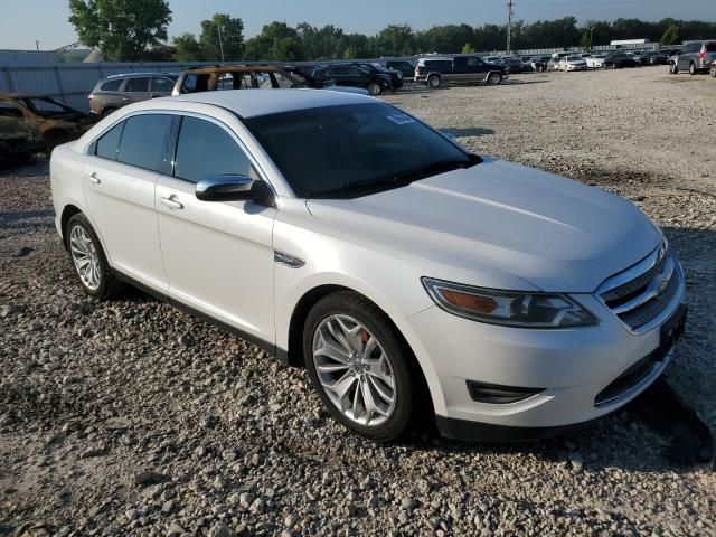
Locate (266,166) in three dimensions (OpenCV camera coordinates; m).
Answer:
(-0.51, -0.57, 3.45)

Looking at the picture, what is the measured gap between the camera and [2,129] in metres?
12.1

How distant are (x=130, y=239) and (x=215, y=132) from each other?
1135mm

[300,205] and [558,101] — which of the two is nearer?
[300,205]

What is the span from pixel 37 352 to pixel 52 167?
5.96 feet

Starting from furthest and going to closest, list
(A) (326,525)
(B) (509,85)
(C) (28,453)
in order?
(B) (509,85), (C) (28,453), (A) (326,525)

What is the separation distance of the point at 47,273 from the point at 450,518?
4.76m

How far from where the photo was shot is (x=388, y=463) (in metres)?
2.97

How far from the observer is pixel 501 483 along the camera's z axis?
2.80m

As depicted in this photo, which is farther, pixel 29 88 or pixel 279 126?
pixel 29 88

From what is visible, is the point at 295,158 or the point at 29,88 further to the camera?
the point at 29,88

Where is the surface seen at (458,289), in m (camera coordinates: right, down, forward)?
(0.42, 0.09, 2.61)

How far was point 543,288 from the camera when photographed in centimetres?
257

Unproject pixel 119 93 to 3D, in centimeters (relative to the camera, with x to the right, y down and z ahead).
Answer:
(-707, -518, 1836)

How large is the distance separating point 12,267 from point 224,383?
3.53 meters

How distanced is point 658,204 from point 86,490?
21.5 ft

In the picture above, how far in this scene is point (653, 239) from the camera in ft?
10.4

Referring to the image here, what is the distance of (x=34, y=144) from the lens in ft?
41.5

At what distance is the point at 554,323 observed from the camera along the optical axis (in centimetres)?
255

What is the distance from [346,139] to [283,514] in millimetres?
2212

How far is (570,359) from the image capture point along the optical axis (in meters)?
2.53

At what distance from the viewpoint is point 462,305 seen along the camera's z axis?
103 inches

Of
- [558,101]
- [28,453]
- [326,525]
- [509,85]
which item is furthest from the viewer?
[509,85]
